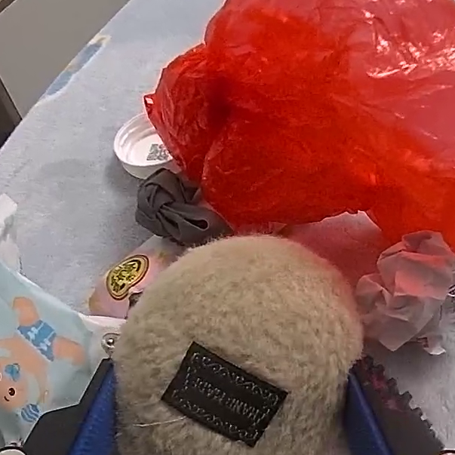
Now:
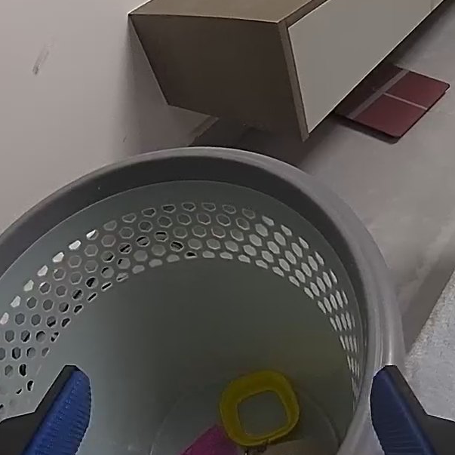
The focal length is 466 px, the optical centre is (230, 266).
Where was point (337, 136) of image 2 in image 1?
hidden
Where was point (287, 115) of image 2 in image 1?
out of view
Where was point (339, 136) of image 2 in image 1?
hidden
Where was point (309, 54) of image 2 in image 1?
[6, 51]
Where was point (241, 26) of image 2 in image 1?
out of view
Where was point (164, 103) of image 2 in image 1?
out of view
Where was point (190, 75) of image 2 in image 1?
out of view
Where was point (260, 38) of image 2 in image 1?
out of view
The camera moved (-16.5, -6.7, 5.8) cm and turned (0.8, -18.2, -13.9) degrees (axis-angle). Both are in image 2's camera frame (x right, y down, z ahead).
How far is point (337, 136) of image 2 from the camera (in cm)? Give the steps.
In image 1: hidden, so can't triangulate
Estimated depth ≈ 94.5 cm
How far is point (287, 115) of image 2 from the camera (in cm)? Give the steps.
In image 1: out of view, so can't triangulate
Estimated depth ≈ 65.6 cm
